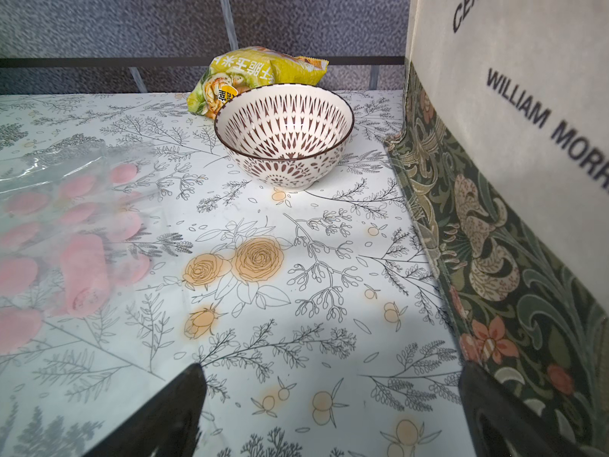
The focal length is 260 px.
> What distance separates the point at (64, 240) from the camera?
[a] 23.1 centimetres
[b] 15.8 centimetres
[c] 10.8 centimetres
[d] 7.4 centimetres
[a] 23.1 centimetres
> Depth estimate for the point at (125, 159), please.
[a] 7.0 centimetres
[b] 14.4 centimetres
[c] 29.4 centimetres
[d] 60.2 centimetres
[c] 29.4 centimetres
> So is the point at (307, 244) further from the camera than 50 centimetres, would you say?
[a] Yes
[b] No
[b] No
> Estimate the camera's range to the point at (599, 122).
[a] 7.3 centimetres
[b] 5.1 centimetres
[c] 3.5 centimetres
[a] 7.3 centimetres
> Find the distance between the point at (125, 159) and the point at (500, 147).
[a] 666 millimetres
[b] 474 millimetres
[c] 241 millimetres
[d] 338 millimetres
[d] 338 millimetres
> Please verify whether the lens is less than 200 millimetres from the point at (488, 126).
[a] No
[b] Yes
[b] Yes
